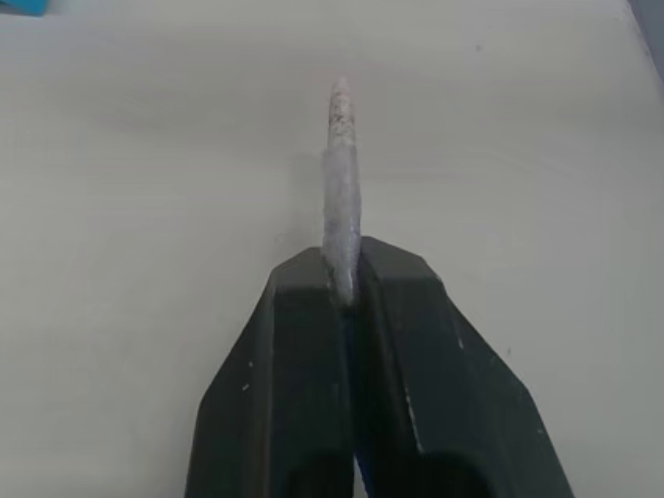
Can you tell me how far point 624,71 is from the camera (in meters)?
0.180

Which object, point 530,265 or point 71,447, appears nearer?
point 71,447

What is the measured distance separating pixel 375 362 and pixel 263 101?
91 millimetres

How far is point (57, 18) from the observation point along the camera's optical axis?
0.504 feet

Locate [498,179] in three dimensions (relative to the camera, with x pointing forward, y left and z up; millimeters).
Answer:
(143, -38, 16)

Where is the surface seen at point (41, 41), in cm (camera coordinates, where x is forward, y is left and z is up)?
(14.8, 7.3, 5.2)

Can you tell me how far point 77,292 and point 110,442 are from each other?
28 mm

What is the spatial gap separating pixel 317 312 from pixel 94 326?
0.172ft

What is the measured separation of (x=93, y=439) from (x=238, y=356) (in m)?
0.040

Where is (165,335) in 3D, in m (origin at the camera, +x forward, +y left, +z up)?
(0.108, 0.029, -0.015)

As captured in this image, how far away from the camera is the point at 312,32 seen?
0.538 ft

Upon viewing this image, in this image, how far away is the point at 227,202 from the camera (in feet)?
0.414

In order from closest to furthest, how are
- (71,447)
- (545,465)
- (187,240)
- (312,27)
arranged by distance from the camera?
(545,465), (71,447), (187,240), (312,27)

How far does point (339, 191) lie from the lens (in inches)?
4.00

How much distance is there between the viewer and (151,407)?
0.329 feet

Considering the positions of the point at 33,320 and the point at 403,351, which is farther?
the point at 33,320

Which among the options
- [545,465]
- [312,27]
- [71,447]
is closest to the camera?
[545,465]

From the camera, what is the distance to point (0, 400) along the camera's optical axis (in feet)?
0.319

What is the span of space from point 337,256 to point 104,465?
4.9 centimetres

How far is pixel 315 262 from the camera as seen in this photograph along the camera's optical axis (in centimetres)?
8.7

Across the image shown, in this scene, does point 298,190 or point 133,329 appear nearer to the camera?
point 133,329

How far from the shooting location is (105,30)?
6.04 inches

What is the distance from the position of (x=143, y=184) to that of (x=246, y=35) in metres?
0.057
